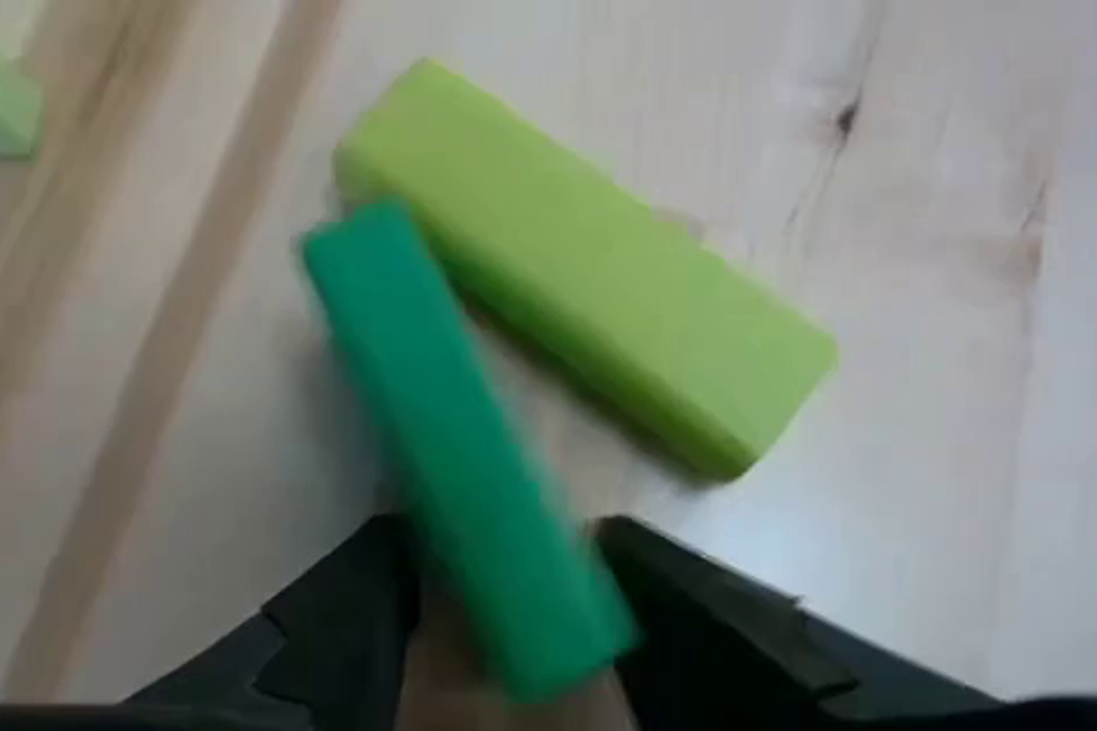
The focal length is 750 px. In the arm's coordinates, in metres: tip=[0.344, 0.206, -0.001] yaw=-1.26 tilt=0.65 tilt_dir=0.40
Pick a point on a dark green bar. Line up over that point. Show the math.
Dark green bar: at (464, 484)
Spot straight below the gripper: (512, 549)
Gap right in the picture ≈ -0.006 m
Gap up in the picture ≈ 0.005 m
Picture right, in the arm's axes = (cos(yaw), sin(yaw)) = (cos(-1.26), sin(-1.26)) = (0.306, -0.952)
Picture up, in the arm's axes = (-sin(yaw), cos(yaw)) = (0.952, 0.306)
Move = gap right × picture right + gap up × picture up = -0.006 × (0.306, -0.952) + 0.005 × (0.952, 0.306) = (0.003, 0.007) m
Goal = tip + move = (0.344, 0.206) + (0.003, 0.007) = (0.347, 0.213) m
Distance to move = √(0.003² + 0.007²) = 0.008 m
Already lined up (within 0.02 m)? 0.008 < 0.02, so yes
